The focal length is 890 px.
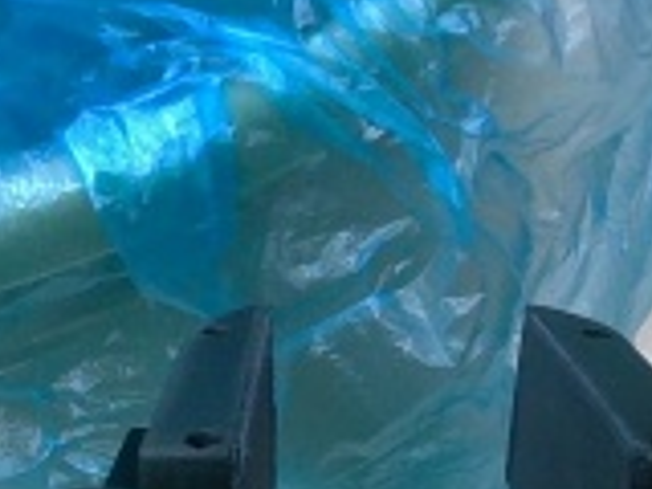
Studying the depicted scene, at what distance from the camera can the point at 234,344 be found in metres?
0.092

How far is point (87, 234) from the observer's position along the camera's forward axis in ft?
0.427

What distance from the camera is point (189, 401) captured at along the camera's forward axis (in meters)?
0.081

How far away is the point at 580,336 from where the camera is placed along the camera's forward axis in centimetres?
9.6

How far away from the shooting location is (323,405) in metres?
0.153

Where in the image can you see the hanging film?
[59, 160]

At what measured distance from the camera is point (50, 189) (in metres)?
0.129

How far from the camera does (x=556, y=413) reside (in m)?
0.092
